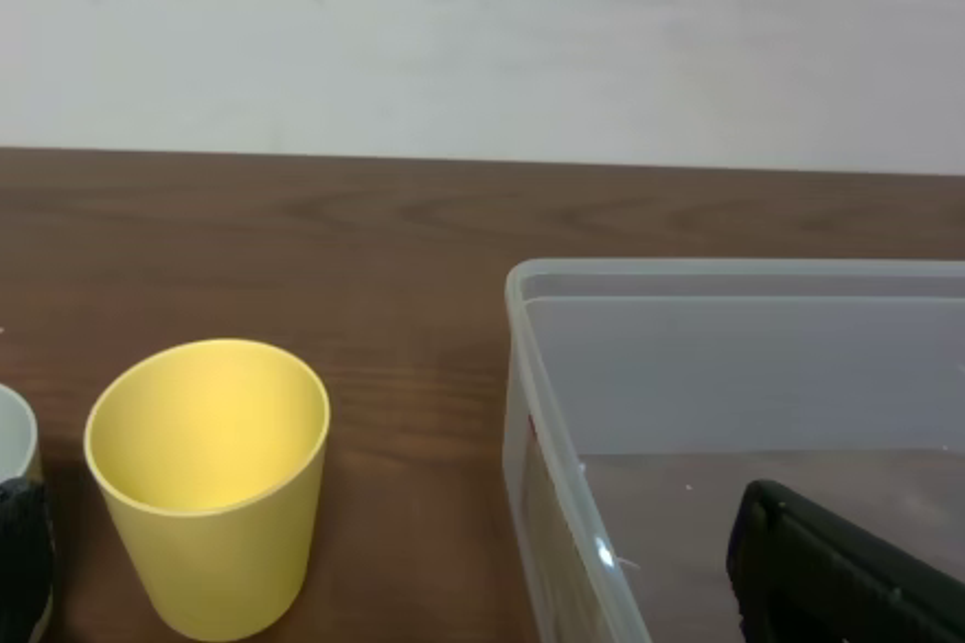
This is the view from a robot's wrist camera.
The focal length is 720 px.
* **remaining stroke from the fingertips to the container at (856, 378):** 19.2 centimetres
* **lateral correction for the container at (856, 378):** right
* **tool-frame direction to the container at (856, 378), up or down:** down
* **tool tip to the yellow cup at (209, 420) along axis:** 13.6 centimetres
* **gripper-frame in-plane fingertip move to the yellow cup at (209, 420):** 6.2 centimetres left, 9.1 centimetres down
